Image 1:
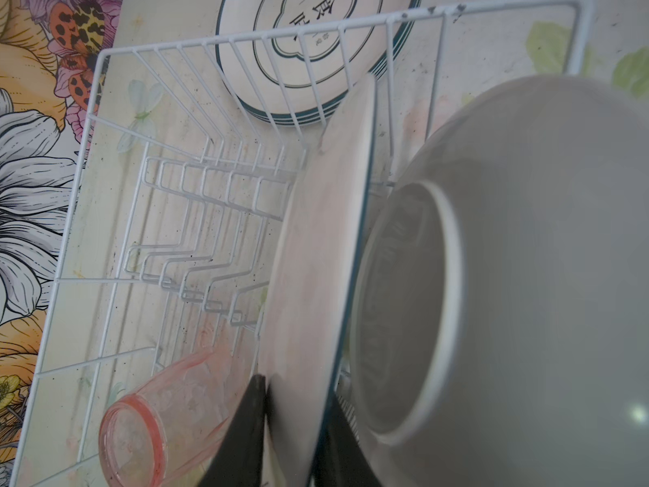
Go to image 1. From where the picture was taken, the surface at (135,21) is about 372 mm away.
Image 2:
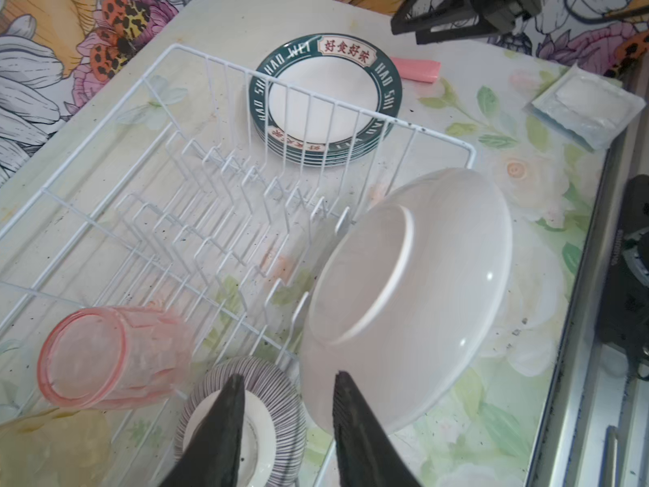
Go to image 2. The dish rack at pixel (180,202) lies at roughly 341 mm from the camera.
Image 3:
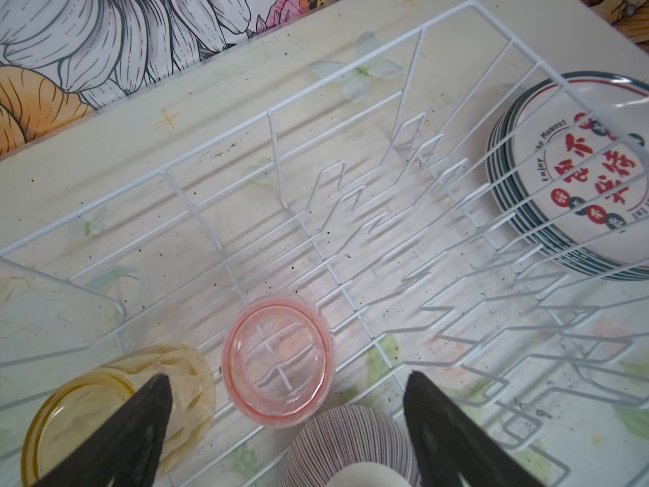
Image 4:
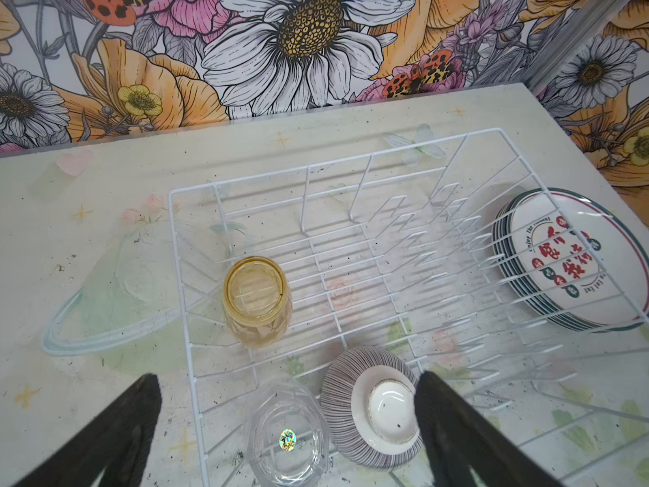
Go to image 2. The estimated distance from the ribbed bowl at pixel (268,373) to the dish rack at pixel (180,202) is 237 mm.
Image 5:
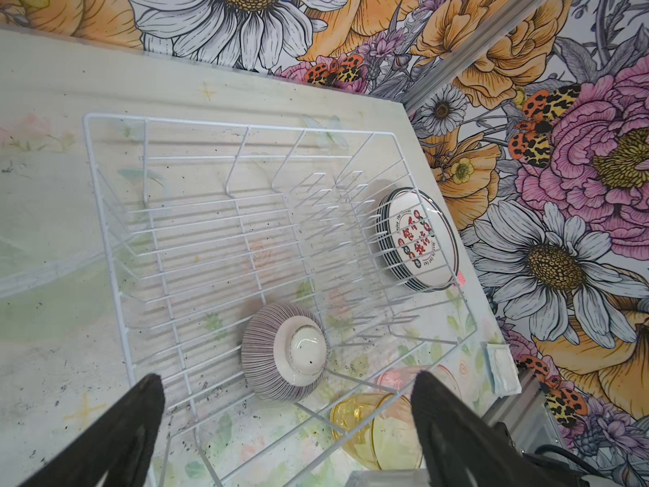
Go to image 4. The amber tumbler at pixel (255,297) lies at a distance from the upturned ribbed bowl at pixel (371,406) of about 142 mm.
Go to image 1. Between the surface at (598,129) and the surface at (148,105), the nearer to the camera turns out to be the surface at (598,129).
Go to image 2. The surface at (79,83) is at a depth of 399 mm.
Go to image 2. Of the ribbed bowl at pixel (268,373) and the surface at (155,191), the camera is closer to the ribbed bowl at pixel (268,373).
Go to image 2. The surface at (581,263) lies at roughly 331 mm from the camera.
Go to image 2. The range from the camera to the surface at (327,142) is 284 mm.
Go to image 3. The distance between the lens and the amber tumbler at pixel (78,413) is 130 mm.
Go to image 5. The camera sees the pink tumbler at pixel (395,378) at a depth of 475 mm.
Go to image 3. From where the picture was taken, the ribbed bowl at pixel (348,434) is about 194 mm away.
